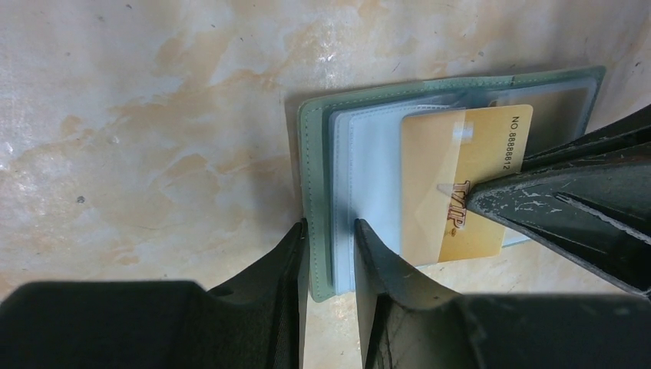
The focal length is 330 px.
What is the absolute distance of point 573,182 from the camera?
135 millimetres

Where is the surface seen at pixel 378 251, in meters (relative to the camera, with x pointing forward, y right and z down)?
(0.103, 0.015, 0.021)

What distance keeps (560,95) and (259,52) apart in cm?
14.3

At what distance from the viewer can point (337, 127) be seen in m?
0.130

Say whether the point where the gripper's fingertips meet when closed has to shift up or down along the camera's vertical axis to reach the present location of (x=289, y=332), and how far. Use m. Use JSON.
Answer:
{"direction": "down", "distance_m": 0.018}

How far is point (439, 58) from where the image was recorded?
14.1 centimetres

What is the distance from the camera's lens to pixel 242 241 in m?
0.144

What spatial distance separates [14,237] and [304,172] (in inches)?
4.01

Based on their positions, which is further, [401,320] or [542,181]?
[542,181]

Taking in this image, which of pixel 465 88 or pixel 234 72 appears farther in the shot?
pixel 465 88

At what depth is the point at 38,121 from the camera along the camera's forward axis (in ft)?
0.325

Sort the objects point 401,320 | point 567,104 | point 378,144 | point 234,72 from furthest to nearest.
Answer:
point 567,104, point 378,144, point 234,72, point 401,320

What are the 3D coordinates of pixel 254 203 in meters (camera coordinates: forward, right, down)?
(0.138, -0.032, 0.008)

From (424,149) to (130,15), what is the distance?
0.116 metres

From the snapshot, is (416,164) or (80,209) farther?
(416,164)

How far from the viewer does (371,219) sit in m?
0.155

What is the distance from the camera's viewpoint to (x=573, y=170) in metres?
0.134

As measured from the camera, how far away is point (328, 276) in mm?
167

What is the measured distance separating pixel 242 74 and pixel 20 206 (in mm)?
84

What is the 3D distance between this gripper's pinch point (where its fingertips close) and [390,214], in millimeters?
30

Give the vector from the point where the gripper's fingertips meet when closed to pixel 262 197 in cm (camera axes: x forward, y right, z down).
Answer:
(-1.1, -2.9, -1.4)

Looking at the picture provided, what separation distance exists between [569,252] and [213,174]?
0.157 meters

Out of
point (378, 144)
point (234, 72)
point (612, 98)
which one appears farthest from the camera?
point (612, 98)

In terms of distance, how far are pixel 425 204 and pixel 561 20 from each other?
10.9cm

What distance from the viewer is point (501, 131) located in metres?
0.148

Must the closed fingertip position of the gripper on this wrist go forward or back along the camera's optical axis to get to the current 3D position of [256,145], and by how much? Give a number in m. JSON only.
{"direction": "back", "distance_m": 0.022}

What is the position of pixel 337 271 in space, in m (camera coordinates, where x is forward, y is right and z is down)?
(0.164, 0.003, 0.043)
